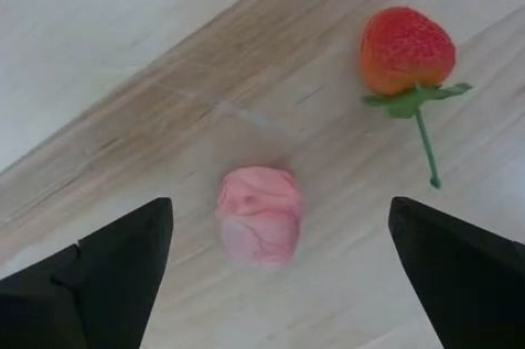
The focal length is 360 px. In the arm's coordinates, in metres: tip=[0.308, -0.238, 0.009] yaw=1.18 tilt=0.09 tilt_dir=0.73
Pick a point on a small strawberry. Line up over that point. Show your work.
Small strawberry: pixel (407, 51)
Going straight down, the gripper lands at: (285, 216)
Offset right in the image ≈ 0.030 m
Offset up in the image ≈ 0.048 m
Image right, in the arm's axes = (cos(yaw), sin(yaw)) = (cos(1.18), sin(1.18)) = (0.381, 0.925)
Image up, in the arm's axes = (-sin(yaw), cos(yaw)) = (-0.925, 0.381)
Move = offset right * image right + offset up * image up = 0.030 * (0.381, 0.925) + 0.048 * (-0.925, 0.381) = (-0.033, 0.046) m
Target = tip + move = (0.308, -0.238) + (-0.033, 0.046) = (0.275, -0.192) m
Distance to move = sqrt((-0.033)^2 + 0.046^2) = 0.057 m
Lined up before moving (within 0.02 m)? 0.057 >= 0.02, so no
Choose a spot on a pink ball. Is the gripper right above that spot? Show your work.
Pink ball: pixel (260, 202)
Going straight down, the gripper lands at: (285, 216)
Offset right in the image ≈ -0.008 m
Offset up in the image ≈ 0.008 m
Image right, in the arm's axes = (cos(yaw), sin(yaw)) = (cos(1.18), sin(1.18)) = (0.381, 0.925)
Image up, in the arm's axes = (-sin(yaw), cos(yaw)) = (-0.925, 0.381)
Move = offset right * image right + offset up * image up = -0.008 * (0.381, 0.925) + 0.008 * (-0.925, 0.381) = (-0.010, -0.004) m
Target = tip + move = (0.308, -0.238) + (-0.010, -0.004) = (0.298, -0.242) m
Distance to move = sqrt((-0.010)^2 + (-0.004)^2) = 0.011 m
Lined up (within 0.02 m)? 0.011 < 0.02, so yes
